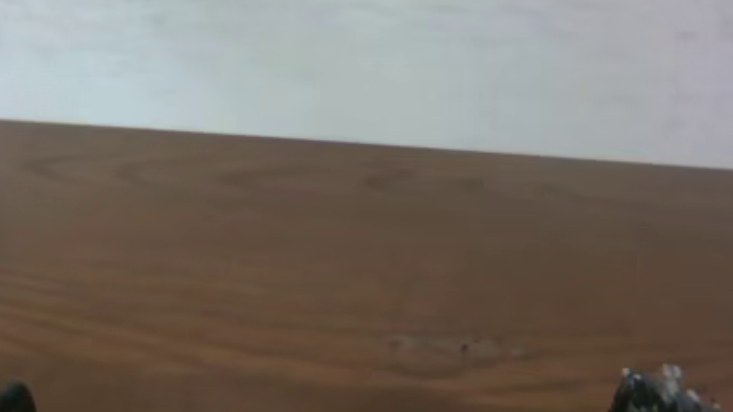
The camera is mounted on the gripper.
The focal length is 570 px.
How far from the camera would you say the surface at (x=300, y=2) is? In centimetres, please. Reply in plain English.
Around 54.4 cm.
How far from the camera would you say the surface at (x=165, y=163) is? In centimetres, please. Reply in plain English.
Around 54.9 cm.
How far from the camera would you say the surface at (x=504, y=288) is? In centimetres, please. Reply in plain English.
Around 42.2 cm.
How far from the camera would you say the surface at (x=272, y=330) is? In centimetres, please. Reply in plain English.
Around 35.9 cm.
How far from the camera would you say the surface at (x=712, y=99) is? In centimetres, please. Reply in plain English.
Around 58.7 cm.
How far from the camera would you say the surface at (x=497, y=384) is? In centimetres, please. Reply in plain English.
Around 33.7 cm.
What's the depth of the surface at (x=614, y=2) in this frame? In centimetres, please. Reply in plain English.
Roughly 54.6 cm from the viewpoint.
